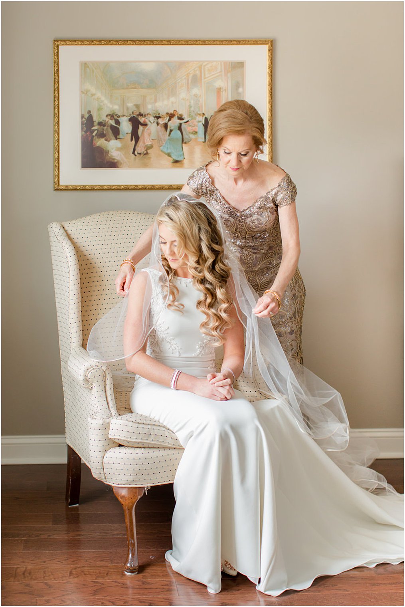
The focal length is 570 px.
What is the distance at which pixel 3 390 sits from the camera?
350 centimetres

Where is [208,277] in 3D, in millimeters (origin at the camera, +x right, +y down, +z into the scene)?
(27, -108, 2400)

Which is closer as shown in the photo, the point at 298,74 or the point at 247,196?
the point at 247,196

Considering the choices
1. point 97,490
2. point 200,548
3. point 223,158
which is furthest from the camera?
point 97,490

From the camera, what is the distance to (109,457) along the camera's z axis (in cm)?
219

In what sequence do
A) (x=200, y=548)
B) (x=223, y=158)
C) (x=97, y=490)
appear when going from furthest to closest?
(x=97, y=490)
(x=223, y=158)
(x=200, y=548)

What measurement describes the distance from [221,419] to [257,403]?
1.03ft

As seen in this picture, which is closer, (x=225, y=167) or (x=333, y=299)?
(x=225, y=167)

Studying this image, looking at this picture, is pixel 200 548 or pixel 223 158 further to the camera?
pixel 223 158

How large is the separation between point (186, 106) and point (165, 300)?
4.77ft

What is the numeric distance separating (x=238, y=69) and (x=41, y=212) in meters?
1.43

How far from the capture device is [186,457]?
84.8 inches

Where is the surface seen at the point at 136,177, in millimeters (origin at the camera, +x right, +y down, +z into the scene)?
(-390, -745, 3371)

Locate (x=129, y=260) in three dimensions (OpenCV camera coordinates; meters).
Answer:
(-0.34, -0.20, 2.63)

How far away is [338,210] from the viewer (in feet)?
11.4

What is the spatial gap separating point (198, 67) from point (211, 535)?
2.54 m

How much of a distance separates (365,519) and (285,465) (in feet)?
1.70

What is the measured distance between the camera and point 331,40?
3.36 metres

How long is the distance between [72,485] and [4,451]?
2.68 ft

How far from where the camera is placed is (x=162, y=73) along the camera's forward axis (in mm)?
3309

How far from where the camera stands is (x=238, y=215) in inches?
106

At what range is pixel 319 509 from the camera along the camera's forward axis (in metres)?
2.35

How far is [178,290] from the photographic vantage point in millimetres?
2455
